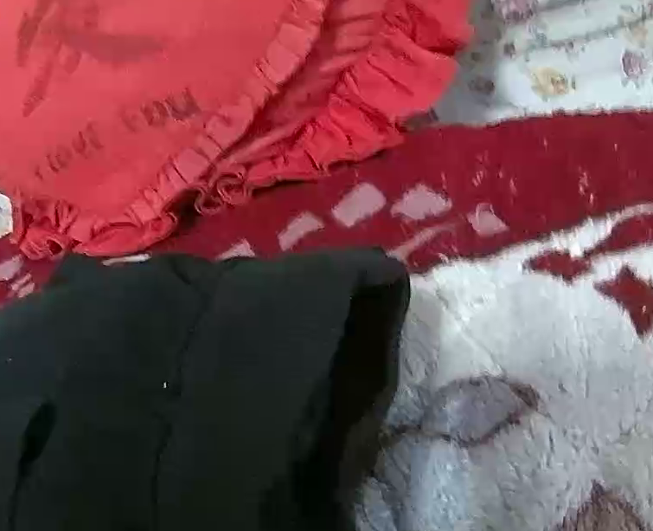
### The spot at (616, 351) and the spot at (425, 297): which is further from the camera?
spot at (425, 297)

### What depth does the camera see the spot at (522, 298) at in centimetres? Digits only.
15.5

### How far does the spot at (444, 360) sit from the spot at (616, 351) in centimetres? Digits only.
5.0

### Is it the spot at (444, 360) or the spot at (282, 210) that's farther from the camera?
spot at (282, 210)

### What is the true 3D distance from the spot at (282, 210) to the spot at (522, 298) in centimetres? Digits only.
12.9

